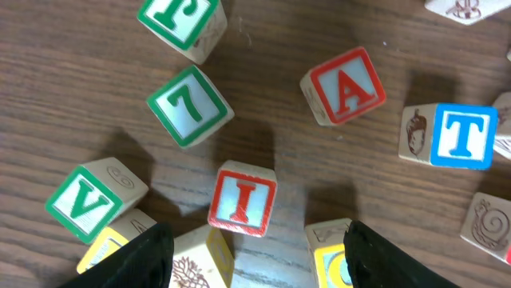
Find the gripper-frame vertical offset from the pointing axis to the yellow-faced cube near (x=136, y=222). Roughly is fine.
down 31 mm
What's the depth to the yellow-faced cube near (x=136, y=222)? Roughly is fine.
roughly 145 mm
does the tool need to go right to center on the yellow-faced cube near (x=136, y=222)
no
